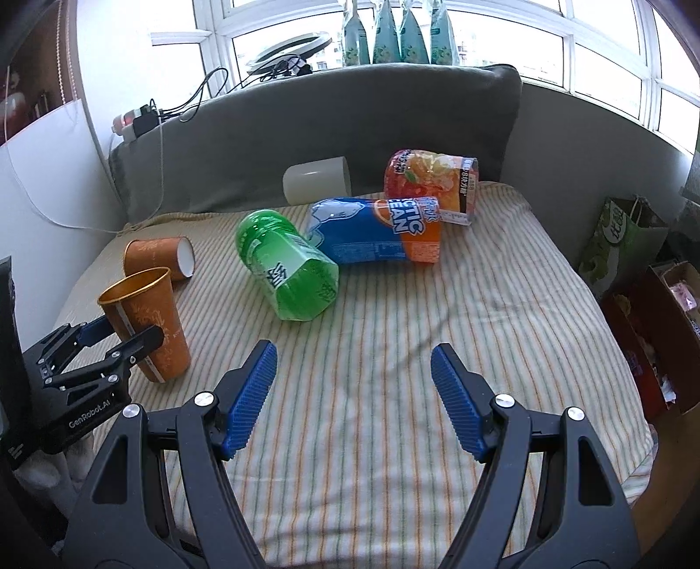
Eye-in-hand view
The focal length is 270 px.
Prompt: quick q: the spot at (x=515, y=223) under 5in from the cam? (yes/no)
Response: No

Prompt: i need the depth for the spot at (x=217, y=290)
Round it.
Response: 11in

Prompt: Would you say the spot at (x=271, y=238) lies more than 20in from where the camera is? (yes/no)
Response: No

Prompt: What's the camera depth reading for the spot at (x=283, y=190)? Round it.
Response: 17in

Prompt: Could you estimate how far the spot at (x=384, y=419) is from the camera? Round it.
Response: 6in

